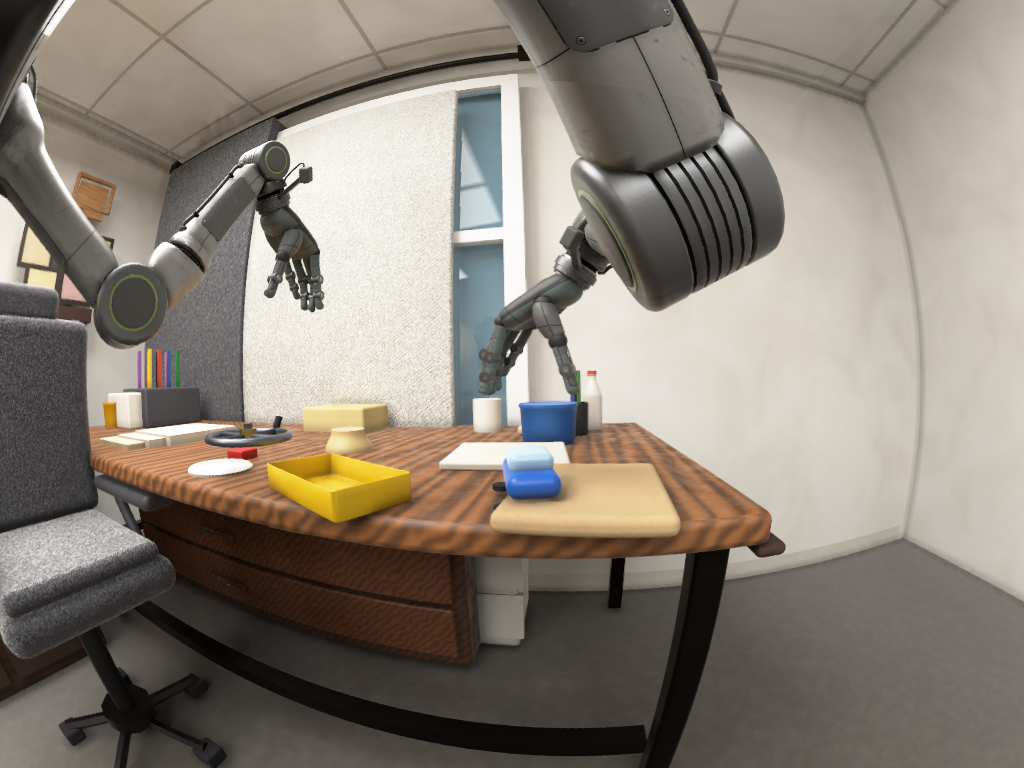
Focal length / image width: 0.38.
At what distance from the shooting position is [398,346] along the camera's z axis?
1.46 meters

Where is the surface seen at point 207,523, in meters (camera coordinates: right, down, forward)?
(-1.224, 0.561, 1.148)

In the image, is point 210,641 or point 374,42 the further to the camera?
point 374,42

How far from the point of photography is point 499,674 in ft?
3.30

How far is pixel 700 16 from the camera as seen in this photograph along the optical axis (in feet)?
3.60

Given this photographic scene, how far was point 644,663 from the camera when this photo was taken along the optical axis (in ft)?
3.28

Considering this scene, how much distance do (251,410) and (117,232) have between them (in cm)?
181.7

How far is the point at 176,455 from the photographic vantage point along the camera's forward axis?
743 millimetres

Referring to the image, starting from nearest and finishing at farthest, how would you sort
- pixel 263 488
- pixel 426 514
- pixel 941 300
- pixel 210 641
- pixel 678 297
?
pixel 678 297 < pixel 426 514 < pixel 263 488 < pixel 210 641 < pixel 941 300

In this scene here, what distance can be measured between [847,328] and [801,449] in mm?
631

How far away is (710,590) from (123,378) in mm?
3167

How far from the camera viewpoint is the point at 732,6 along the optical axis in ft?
3.18

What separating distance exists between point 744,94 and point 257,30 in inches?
98.00

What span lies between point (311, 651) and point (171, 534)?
0.94 metres

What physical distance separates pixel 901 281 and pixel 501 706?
8.609ft

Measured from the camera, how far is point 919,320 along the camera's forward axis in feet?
4.08

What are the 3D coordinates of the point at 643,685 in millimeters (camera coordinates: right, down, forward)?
(405, 928, 892)

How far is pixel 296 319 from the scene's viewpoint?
5.018ft

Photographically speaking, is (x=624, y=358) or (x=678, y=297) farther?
(x=624, y=358)

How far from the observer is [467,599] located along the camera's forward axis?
1.04m

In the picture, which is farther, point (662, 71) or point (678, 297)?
point (678, 297)

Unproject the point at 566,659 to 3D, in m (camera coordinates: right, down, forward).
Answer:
(0.184, 0.931, 1.071)

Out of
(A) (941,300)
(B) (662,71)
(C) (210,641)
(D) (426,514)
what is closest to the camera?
(B) (662,71)
